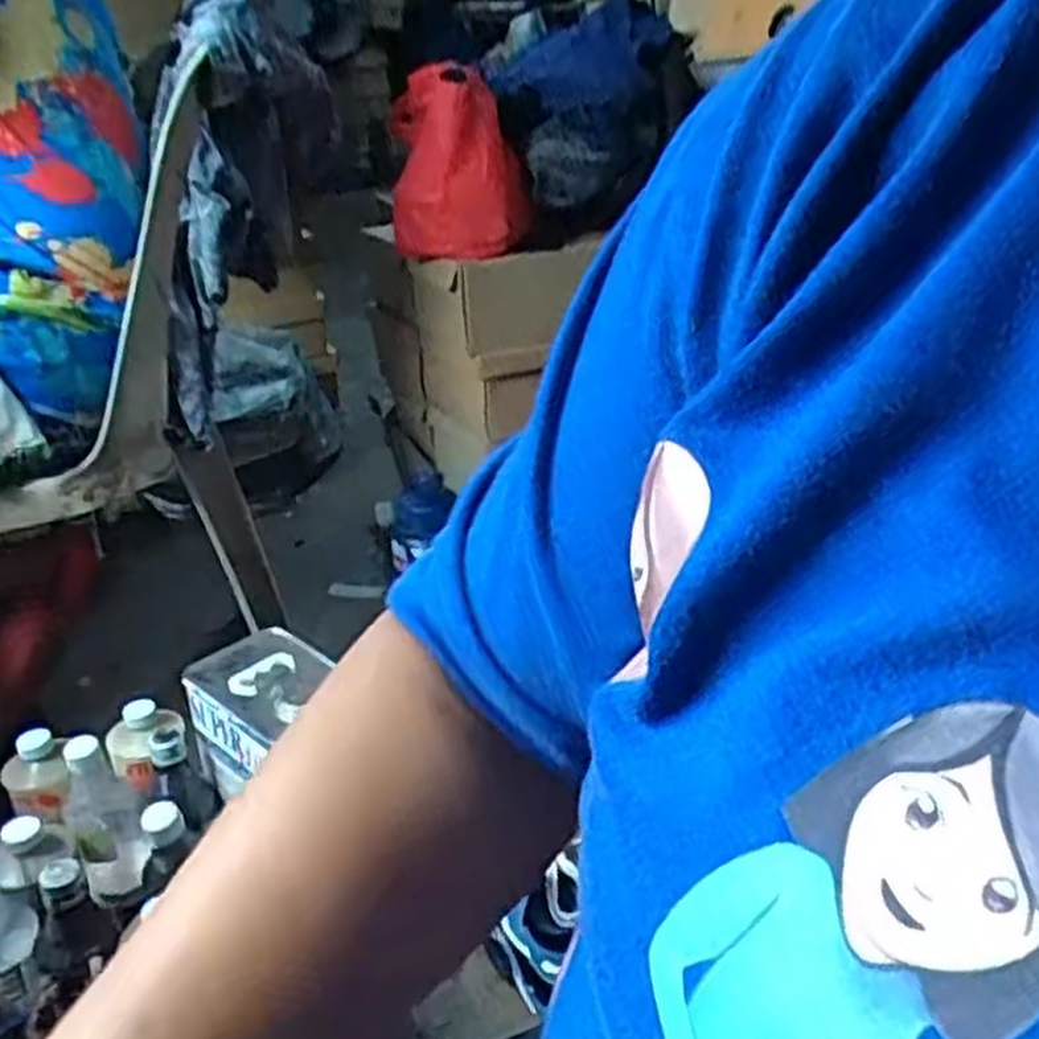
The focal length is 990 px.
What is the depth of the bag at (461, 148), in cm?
108.3
